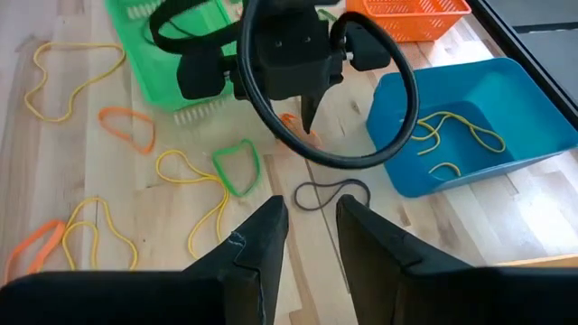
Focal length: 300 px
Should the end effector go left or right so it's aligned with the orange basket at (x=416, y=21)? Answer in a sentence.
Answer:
To grasp the orange basket at (x=416, y=21), the jaws have to slide right.
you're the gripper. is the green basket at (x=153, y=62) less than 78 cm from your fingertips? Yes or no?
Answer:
Yes.
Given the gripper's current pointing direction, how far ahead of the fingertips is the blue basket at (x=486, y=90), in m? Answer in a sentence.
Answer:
In the pointing direction, the distance still to close between the jaws and the blue basket at (x=486, y=90) is 0.283 m.
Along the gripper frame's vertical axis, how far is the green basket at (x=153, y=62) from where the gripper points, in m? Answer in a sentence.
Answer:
The up/down offset of the green basket at (x=153, y=62) from the tool axis, in the gripper frame, is 0.042 m up.
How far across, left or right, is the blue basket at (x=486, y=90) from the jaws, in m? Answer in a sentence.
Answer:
The lateral shift required before the jaws line up with the blue basket at (x=486, y=90) is 0.242 m to the right.
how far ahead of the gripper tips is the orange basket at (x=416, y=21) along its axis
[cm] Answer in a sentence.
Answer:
To be level with the orange basket at (x=416, y=21), the gripper must still advance 33.5 cm.
